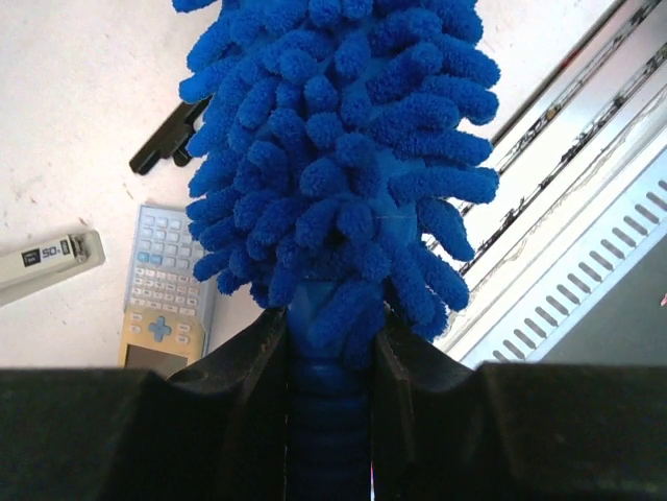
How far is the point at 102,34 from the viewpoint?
1.278ft

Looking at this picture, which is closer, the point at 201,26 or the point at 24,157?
the point at 201,26

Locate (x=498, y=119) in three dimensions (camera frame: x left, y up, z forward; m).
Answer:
(-0.125, 0.099, 0.309)

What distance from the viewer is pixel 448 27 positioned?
107 millimetres

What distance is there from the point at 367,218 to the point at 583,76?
0.291 m

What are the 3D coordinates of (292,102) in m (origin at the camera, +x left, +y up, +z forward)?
(0.011, 0.037, 0.104)

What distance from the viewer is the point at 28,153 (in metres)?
0.402

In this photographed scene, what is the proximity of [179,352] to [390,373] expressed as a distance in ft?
0.993

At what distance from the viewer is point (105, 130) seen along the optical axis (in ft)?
1.261

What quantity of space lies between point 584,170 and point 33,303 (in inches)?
19.53

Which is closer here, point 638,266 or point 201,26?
point 638,266

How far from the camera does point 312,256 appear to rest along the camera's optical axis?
10.5 centimetres

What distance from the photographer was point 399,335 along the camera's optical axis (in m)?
0.102

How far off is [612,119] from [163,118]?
0.367 meters

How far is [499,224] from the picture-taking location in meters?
0.306

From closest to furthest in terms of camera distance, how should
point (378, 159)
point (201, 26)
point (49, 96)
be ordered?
1. point (378, 159)
2. point (201, 26)
3. point (49, 96)

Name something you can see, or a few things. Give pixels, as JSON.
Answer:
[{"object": "strands", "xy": [334, 157]}]

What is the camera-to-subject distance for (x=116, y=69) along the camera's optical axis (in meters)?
0.384
